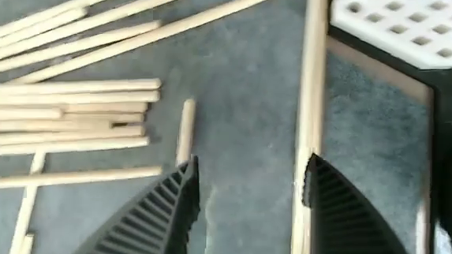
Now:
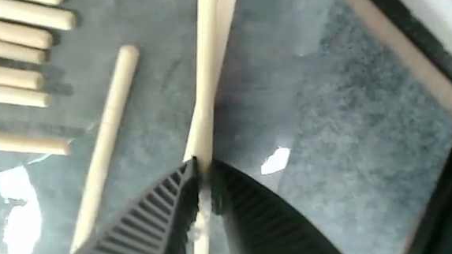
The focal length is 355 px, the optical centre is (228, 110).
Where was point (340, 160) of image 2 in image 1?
[347, 151]
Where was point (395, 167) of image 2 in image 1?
[391, 147]
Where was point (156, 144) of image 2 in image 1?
[218, 163]
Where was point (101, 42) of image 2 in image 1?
[175, 103]
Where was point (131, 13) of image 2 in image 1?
[189, 81]
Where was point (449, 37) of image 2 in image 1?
[386, 46]
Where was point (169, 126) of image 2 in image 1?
[224, 149]
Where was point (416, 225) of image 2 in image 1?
[425, 191]
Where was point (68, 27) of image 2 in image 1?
[156, 99]
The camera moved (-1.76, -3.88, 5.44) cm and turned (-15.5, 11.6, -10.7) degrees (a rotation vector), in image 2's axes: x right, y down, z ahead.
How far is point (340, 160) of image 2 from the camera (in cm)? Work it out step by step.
Match in image 1: (347, 151)
Lens distortion: small
With the camera's turn undone = (347, 151) rotated by (15.5, -11.6, 10.7) degrees = (271, 69)
Disparity in y = 69 − 160 = -91 px
Pixels from centre = 69 − 110 = -41 px
Depth = (focal length × move down − pixels from centre × move ahead) / disparity = (355 × (-3.88) − (-41) × 5.44) / (-91) = (-1377.4 − (-223.04)) / (-91) = -1154.36 / (-91) = 12.7 cm
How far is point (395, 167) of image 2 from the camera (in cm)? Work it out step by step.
Match in image 1: (391, 147)
Lens distortion: small
With the camera's turn undone = (391, 147) rotated by (15.5, -11.6, 10.7) degrees = (310, 73)
Disparity in y = 73 − 167 = -94 px
Pixels from centre = 73 − 110 = -37 px
Depth = (focal length × move down − pixels from centre × move ahead) / disparity = (355 × (-3.88) − (-37) × 5.44) / (-94) = (-1377.4 − (-201.28)) / (-94) = -1176.12 / (-94) = 12.5 cm
